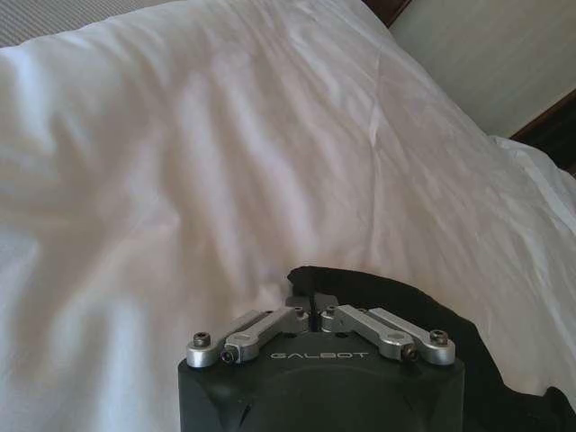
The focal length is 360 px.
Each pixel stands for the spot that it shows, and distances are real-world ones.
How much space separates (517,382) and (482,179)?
49.4 cm

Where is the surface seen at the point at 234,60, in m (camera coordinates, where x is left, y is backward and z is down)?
(0.059, -0.375, -0.171)

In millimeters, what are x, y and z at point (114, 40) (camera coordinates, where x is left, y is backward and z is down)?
(138, -275, -142)

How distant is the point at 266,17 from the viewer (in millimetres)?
562

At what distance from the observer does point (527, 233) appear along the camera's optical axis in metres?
0.67

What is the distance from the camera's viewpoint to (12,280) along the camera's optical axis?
135 mm

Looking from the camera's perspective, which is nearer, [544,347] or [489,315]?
[489,315]

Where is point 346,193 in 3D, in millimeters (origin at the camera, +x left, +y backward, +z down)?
(-52, -328, -26)

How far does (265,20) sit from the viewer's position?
0.55 meters

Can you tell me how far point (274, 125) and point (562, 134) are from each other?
3.54m

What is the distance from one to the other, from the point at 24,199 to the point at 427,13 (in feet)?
10.87

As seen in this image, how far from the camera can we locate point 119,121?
0.745ft

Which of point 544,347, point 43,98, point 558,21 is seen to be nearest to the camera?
point 43,98

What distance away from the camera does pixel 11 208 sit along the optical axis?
0.495 ft

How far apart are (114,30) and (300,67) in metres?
0.27

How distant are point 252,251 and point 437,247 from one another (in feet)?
0.81

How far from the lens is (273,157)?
0.31 meters

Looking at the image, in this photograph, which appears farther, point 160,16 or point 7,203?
point 160,16

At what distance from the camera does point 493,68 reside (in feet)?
9.61

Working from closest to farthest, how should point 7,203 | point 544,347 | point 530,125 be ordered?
point 7,203, point 544,347, point 530,125

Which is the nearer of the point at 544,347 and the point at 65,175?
the point at 65,175

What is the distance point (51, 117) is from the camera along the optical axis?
19.5 cm

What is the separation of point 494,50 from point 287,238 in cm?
337.4
